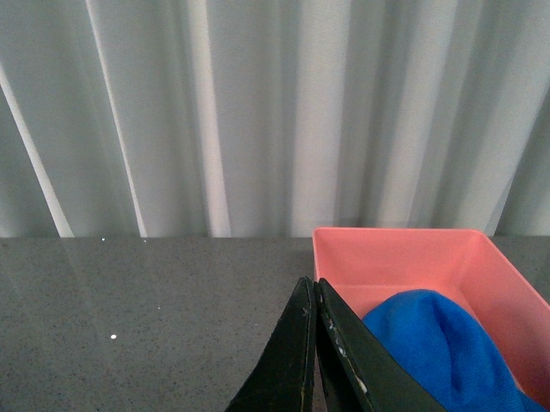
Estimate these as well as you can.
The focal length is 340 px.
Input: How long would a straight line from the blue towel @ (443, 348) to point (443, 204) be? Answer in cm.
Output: Approx. 41 centimeters.
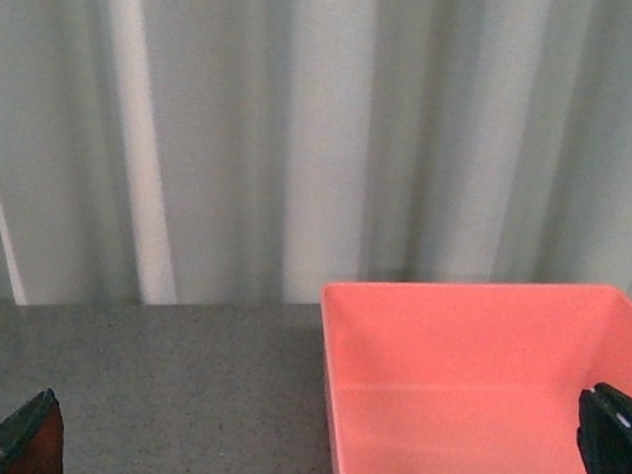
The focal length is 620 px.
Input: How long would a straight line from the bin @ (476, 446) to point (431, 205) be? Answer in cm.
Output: Approx. 26 centimeters.
